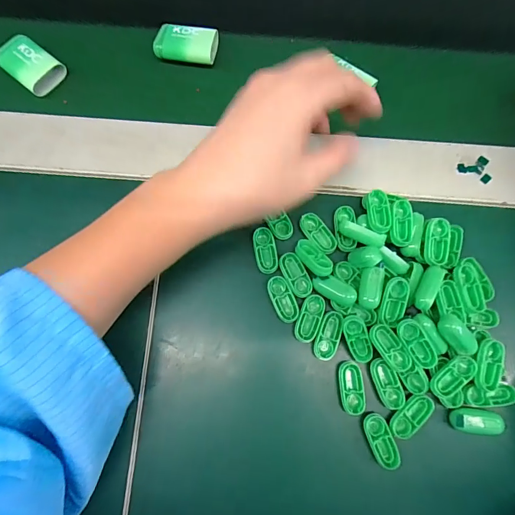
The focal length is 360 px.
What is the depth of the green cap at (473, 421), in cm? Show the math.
Endpoints: (448, 418), (505, 425)
Real size ~ 3.8 cm
Size in pixels = sqrt((505 - 448)**2 + (425 - 418)**2) = 57 px
Distance from the camera = focal length * real size / size in pixels = 360 * 3.8 / 57 = 24.0 cm
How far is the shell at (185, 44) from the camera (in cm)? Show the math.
Endpoints: (154, 39), (217, 48)
Real size ~ 5.5 cm
Size in pixels = sqrt((217 - 154)**2 + (48 - 39)**2) = 64 px
Distance from the camera = focal length * real size / size in pixels = 360 * 5.5 / 64 = 30.9 cm
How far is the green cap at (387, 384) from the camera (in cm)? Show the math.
Endpoints: (376, 358), (398, 409)
Real size ~ 3.8 cm
Size in pixels = sqrt((398 - 376)**2 + (409 - 358)**2) = 56 px
Distance from the camera = focal length * real size / size in pixels = 360 * 3.8 / 56 = 24.4 cm
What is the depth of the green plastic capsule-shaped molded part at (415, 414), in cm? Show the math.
Endpoints: (430, 397), (393, 435)
Real size ~ 3.6 cm
Size in pixels = sqrt((430 - 393)**2 + (435 - 397)**2) = 53 px
Distance from the camera = focal length * real size / size in pixels = 360 * 3.6 / 53 = 24.5 cm
